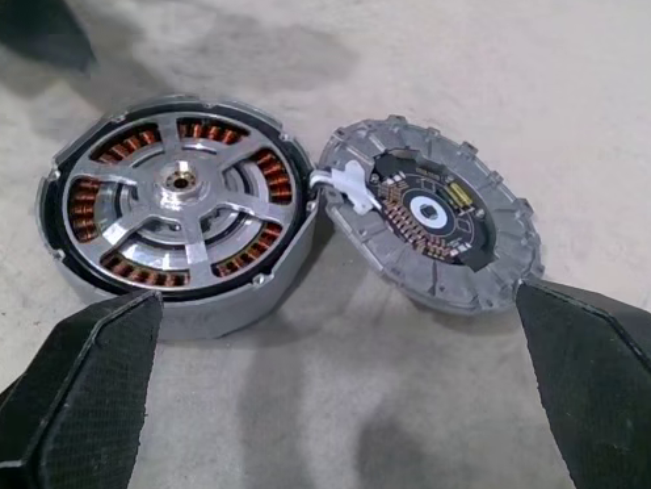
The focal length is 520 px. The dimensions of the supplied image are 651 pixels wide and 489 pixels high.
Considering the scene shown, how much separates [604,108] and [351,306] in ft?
0.608

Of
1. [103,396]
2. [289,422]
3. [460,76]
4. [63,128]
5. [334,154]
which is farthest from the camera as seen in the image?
[460,76]

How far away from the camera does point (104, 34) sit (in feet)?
0.897

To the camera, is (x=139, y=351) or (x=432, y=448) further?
(x=432, y=448)

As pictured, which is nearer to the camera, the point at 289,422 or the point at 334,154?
the point at 289,422

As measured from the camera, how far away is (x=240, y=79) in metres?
0.264

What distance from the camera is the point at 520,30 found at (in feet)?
1.032

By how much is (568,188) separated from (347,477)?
165 mm

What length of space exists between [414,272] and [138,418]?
0.109 m

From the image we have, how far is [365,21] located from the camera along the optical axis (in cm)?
30.5

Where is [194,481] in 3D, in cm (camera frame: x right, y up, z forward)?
(-4.0, -7.2, 15.2)

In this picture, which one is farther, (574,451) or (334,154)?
(334,154)

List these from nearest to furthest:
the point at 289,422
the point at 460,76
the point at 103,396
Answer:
the point at 103,396 → the point at 289,422 → the point at 460,76

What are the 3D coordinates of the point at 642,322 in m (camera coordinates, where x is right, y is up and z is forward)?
(0.046, -0.011, 0.077)

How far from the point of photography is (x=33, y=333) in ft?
0.572

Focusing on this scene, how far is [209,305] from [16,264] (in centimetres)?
9.1

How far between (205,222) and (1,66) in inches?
6.64

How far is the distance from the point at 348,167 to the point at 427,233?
0.037 metres

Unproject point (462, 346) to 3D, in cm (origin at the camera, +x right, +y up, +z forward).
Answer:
(4.9, -3.7, 18.9)

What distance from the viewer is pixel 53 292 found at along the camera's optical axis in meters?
0.185

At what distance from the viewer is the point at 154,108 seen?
197mm

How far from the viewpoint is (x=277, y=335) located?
0.601ft

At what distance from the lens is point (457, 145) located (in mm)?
230
